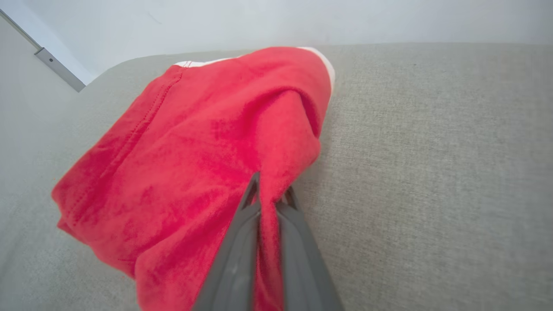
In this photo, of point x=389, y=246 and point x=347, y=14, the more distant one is point x=347, y=14.
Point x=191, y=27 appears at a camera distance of 18.1in.
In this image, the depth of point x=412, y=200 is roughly 4.2in.
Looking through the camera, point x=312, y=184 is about 4.7in away.
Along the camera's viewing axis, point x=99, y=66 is 28.2in out.
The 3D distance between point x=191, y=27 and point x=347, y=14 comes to 12.9in.
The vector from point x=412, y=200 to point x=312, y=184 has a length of 2.0in.
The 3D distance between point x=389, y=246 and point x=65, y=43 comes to 41.6in.
